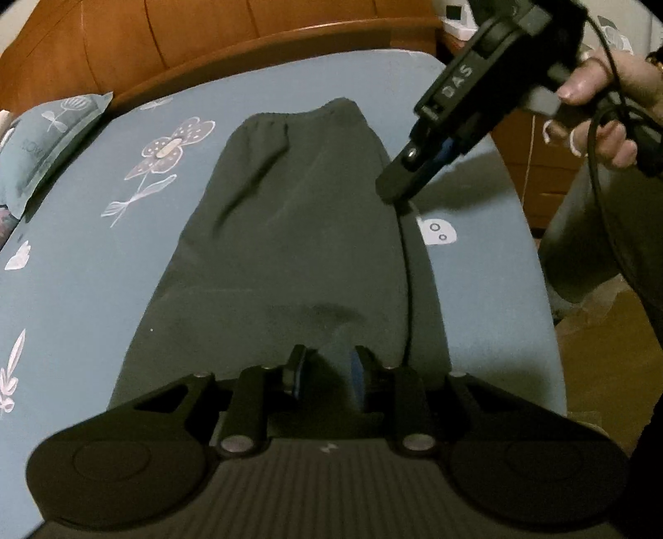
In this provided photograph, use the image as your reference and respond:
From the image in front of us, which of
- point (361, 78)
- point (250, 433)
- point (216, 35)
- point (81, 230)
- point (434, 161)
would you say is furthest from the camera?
point (216, 35)

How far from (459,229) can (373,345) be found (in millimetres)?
113

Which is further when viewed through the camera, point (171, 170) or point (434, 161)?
point (171, 170)

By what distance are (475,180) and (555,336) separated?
0.146 metres

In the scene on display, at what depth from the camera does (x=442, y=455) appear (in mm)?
55

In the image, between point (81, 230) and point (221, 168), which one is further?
point (81, 230)

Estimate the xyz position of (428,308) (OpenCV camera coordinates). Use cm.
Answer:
(5.8, 1.7, 17.2)

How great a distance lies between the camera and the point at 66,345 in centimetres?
21.3

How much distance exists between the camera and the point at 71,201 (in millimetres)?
396

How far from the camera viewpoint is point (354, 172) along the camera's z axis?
0.774 feet

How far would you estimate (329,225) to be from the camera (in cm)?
21.2

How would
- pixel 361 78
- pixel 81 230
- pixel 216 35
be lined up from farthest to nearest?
pixel 216 35
pixel 361 78
pixel 81 230

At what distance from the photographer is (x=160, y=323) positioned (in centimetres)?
15.7

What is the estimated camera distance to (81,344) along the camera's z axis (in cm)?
21.0

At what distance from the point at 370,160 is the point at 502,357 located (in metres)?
0.181

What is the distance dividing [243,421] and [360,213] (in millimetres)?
172

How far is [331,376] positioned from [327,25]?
0.635 meters

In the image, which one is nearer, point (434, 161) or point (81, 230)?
point (434, 161)

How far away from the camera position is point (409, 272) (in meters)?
0.187

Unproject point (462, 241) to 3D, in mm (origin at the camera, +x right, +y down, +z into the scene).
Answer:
(94, -26, 201)

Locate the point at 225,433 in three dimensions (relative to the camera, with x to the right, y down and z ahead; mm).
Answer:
(-24, 36, 63)

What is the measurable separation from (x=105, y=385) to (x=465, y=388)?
0.242 metres

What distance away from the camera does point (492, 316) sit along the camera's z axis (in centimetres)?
16.7
